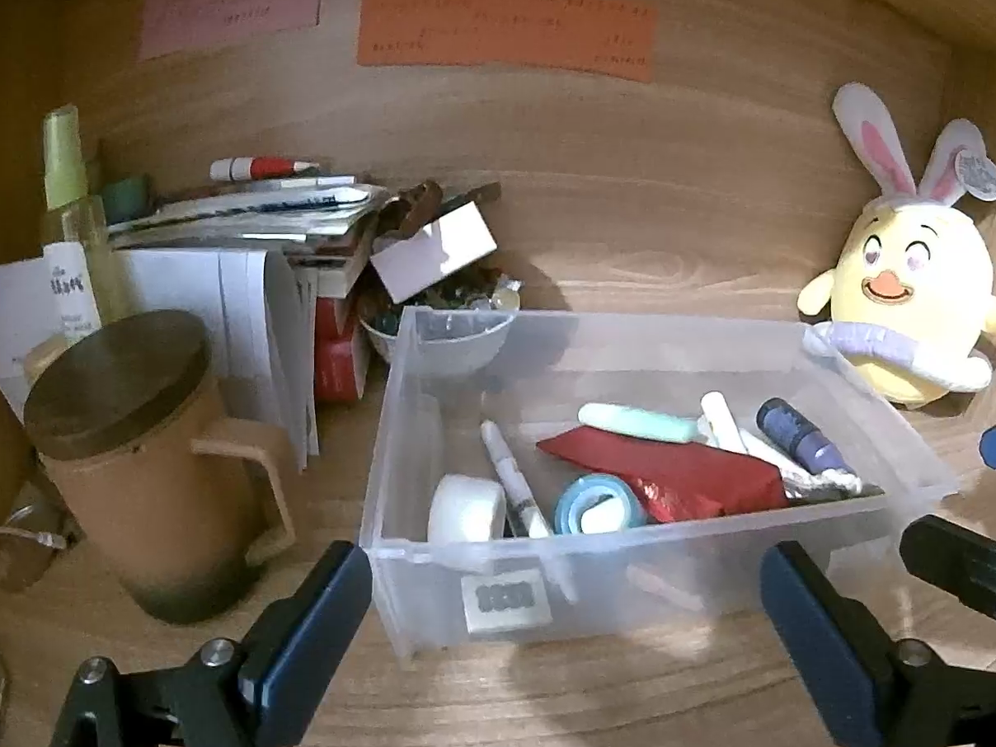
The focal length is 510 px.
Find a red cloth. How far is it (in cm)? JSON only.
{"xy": [683, 482], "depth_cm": 22.7}
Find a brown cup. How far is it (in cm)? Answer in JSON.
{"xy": [143, 452], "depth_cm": 12.4}
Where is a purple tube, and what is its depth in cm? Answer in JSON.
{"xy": [779, 419], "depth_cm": 30.2}
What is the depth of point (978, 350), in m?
0.33
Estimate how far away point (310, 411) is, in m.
0.27
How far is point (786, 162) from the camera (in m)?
0.37
